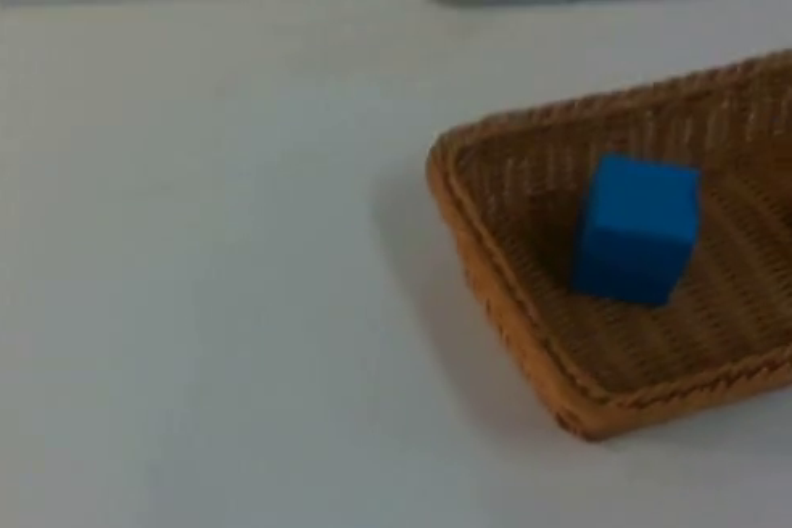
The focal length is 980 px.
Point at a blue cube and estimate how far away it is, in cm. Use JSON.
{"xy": [639, 229], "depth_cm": 48.4}
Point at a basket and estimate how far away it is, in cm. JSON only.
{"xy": [615, 367], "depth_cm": 50.5}
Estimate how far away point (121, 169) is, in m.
0.595
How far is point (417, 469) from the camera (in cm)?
48.8
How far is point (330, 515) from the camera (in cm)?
47.3
